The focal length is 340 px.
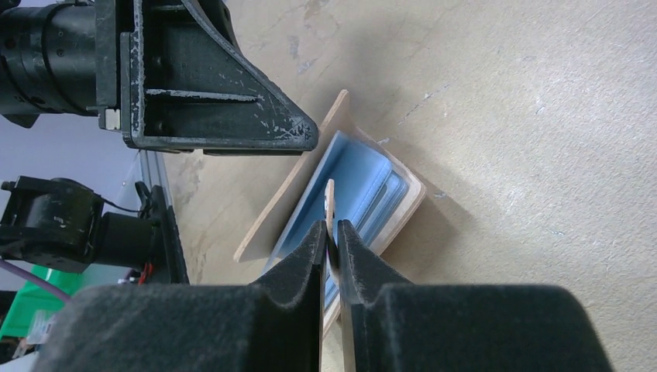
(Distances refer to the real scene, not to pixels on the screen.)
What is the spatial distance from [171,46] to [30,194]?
29.1 centimetres

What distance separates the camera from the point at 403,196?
0.165 metres

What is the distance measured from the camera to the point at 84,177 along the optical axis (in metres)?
0.624

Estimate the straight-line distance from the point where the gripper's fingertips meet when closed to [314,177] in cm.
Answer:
4.2

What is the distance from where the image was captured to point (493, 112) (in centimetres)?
16.2

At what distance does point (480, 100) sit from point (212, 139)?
133 millimetres

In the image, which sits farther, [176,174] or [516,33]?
[176,174]

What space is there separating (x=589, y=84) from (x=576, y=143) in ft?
0.085

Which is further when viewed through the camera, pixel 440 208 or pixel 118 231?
pixel 118 231

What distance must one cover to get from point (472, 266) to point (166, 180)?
1.553 ft

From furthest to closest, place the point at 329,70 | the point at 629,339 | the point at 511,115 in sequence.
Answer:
the point at 329,70
the point at 511,115
the point at 629,339

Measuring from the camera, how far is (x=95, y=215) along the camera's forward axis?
37.2 cm

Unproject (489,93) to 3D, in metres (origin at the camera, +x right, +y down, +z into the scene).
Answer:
(0.077, -0.049, 0.167)

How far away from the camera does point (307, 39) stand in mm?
311

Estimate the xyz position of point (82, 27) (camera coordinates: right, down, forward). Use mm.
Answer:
(-123, -80, 162)

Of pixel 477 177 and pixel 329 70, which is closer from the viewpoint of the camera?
pixel 477 177

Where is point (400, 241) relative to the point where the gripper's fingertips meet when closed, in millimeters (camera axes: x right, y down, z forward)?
(37, 12, 32)

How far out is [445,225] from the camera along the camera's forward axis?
165mm

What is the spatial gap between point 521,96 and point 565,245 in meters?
0.070

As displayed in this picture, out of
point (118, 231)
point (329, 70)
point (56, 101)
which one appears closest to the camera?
point (56, 101)

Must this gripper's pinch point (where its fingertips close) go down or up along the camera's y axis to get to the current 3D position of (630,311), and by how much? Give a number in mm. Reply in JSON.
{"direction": "down", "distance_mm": 24}

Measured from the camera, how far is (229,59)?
0.519 ft

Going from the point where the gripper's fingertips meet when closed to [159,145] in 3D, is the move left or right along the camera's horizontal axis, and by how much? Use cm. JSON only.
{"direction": "left", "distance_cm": 7.7}

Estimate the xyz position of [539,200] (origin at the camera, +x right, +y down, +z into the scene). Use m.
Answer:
(0.085, 0.004, 0.138)

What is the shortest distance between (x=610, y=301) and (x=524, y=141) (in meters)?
0.070

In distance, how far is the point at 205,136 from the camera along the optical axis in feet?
0.522

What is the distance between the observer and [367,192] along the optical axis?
0.167m
